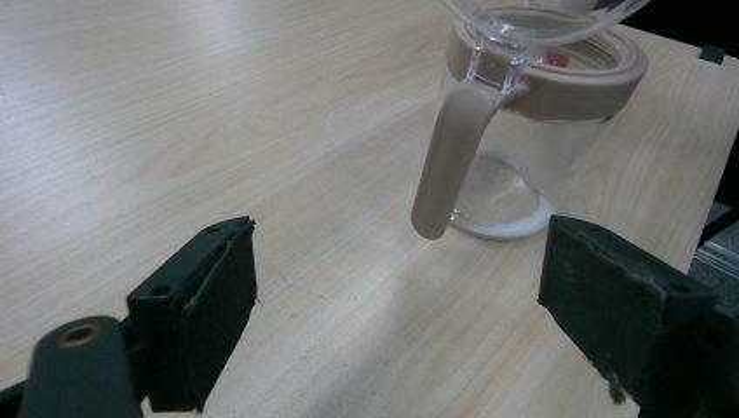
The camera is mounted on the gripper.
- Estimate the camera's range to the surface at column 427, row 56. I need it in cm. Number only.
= 34.8
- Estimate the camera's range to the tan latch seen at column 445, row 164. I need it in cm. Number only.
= 14.3
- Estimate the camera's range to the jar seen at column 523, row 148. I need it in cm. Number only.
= 16.7
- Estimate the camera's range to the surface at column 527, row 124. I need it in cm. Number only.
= 15.6
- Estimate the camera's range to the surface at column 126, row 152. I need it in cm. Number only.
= 22.5
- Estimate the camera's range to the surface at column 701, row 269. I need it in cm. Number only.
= 95.2
